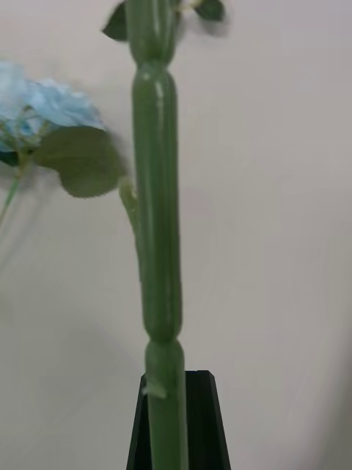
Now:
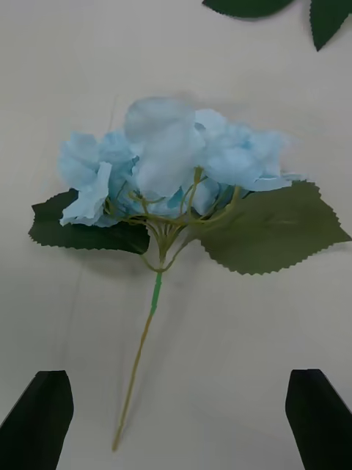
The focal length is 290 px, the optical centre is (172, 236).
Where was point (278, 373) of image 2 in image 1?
[76, 268]
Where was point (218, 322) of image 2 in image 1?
[53, 228]
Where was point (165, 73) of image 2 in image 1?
[72, 69]
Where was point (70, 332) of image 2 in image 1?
out of view
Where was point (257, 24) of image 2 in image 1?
[125, 44]
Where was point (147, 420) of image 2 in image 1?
out of view
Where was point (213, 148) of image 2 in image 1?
[32, 92]
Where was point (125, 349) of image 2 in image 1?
out of view
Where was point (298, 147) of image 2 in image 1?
[126, 119]
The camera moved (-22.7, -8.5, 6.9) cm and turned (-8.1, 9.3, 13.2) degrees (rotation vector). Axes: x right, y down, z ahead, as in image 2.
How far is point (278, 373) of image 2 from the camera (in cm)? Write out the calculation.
Same point in image 1: (76, 268)
Lens distortion: small
Without the rotation = (76, 268) rotated by (8.1, -9.3, -13.2) degrees = (28, 256)
Shift in x = 28 - 278 = -250 px
Pixels from centre = 28 - 172 = -144 px
Depth = (focal length * move right - pixels from centre * move ahead) / shift = (290 * (-22.7) - (-144) * 6.9) / (-250) = (-6583 - (-993.6)) / (-250) = -5589.4 / (-250) = 22.4 cm
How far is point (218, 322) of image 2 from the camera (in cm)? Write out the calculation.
Same point in image 1: (53, 228)
Lens distortion: small
Without the rotation = (53, 228) rotated by (8.1, -9.3, -13.2) degrees = (-11, 220)
Shift in x = -11 - 218 = -229 px
Pixels from centre = -11 - 172 = -183 px
Depth = (focal length * move right - pixels from centre * move ahead) / shift = (290 * (-22.7) - (-183) * 6.9) / (-229) = (-6583 - (-1262.7)) / (-229) = -5320.3 / (-229) = 23.2 cm
